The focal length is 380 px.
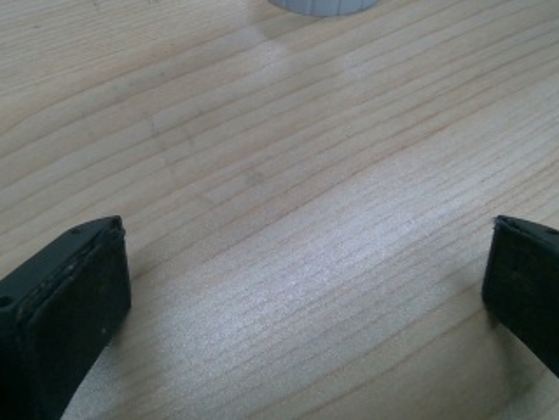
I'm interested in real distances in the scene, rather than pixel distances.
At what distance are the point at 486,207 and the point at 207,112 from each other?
0.087 m

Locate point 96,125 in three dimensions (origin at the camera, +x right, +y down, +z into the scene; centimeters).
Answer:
(-5.8, -2.7, 11.7)

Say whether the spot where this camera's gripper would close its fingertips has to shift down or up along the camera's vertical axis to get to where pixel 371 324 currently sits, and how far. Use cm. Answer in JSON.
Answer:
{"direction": "down", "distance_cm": 2.1}

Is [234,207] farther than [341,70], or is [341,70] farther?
[341,70]

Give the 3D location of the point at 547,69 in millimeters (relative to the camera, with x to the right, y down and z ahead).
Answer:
(92, -48, 133)

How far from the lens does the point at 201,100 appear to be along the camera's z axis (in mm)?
123

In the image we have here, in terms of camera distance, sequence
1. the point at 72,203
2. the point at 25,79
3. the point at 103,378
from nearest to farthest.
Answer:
the point at 103,378
the point at 72,203
the point at 25,79

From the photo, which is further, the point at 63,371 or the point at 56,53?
the point at 56,53

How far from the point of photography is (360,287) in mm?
96

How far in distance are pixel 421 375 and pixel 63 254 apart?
79 millimetres

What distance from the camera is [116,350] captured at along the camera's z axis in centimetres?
8.7

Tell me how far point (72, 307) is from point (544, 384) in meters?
0.100

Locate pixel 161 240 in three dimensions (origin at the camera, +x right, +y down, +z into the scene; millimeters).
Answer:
(-32, 8, 100)

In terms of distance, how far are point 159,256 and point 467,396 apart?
0.080 meters

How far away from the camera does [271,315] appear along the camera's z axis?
0.092m

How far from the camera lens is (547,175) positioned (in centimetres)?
11.3

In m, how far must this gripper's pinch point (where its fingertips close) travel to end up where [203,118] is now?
0.047

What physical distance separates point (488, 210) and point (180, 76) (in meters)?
0.105

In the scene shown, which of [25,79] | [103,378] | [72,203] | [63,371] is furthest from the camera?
[25,79]

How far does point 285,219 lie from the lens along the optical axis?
0.104m

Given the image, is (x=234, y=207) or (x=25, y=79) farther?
(x=25, y=79)

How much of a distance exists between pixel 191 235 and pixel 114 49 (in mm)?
80

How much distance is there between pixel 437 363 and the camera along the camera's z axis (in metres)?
0.088

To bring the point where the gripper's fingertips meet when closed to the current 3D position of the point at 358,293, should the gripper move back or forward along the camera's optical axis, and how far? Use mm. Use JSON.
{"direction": "back", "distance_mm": 18}

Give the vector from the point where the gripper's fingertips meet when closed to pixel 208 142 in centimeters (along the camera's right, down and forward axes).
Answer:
(-2.7, -2.7, 0.2)

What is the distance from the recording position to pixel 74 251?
0.213 ft

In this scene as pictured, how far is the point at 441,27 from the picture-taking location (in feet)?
0.465
